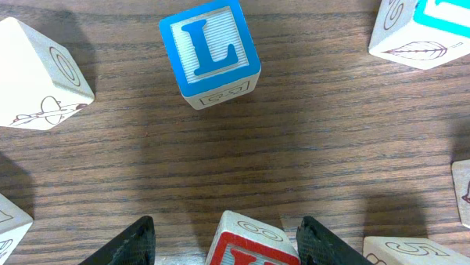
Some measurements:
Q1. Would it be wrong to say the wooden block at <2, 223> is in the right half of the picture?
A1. yes

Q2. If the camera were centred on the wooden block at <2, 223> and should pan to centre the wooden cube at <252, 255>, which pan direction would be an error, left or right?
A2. left

